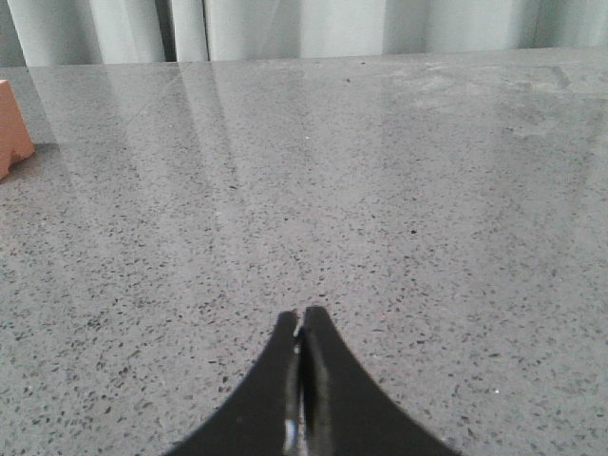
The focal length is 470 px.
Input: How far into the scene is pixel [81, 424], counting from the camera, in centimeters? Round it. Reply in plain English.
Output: Pixel [81, 424] has a depth from the camera of 17 cm.
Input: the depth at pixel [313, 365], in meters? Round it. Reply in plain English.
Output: The camera sees pixel [313, 365] at a depth of 0.09 m.
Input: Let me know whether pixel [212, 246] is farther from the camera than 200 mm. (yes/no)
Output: yes
